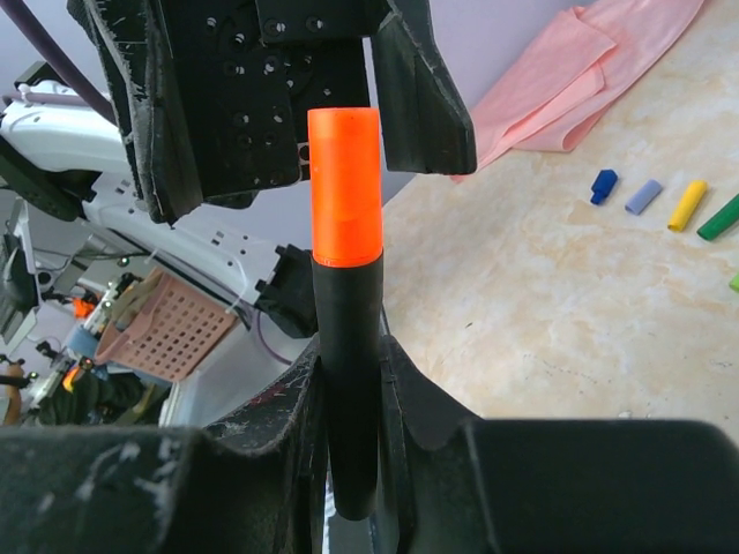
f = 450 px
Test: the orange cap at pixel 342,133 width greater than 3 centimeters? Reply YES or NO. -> NO
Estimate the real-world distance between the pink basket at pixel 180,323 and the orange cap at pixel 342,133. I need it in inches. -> 35.3 inches
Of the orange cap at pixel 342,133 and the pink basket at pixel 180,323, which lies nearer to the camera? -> the orange cap
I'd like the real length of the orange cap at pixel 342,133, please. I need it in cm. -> 3.2 centimeters
